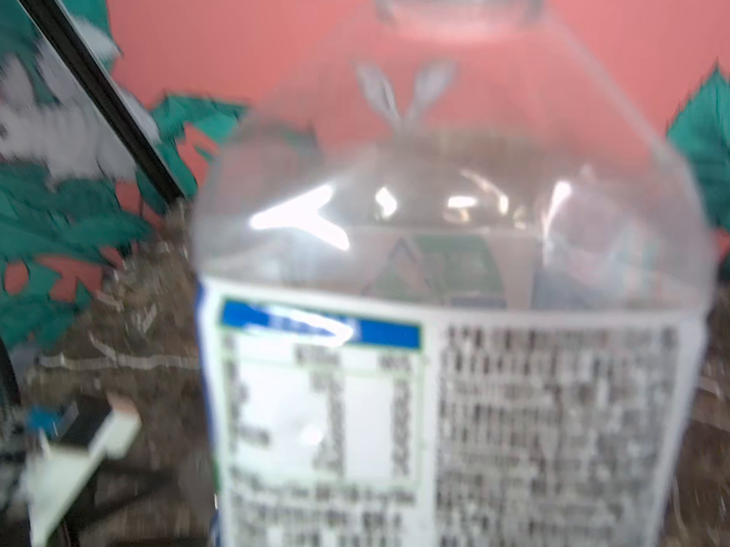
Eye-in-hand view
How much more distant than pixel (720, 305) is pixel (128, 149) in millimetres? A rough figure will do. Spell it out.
three hundred fifty-five millimetres
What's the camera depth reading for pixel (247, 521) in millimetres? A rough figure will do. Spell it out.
sixty-four millimetres
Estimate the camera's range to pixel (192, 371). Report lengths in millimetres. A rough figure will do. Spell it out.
six hundred seventeen millimetres
